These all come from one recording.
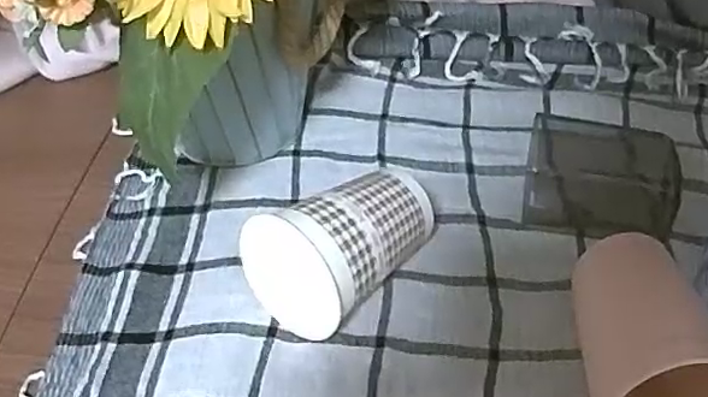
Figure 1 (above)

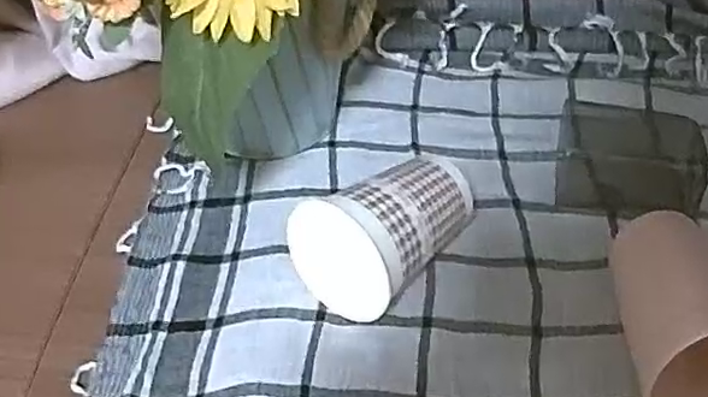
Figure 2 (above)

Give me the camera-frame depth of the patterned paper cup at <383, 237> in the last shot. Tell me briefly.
15.0 inches, roughly.
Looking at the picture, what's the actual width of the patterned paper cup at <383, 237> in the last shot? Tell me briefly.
roughly 2.4 inches
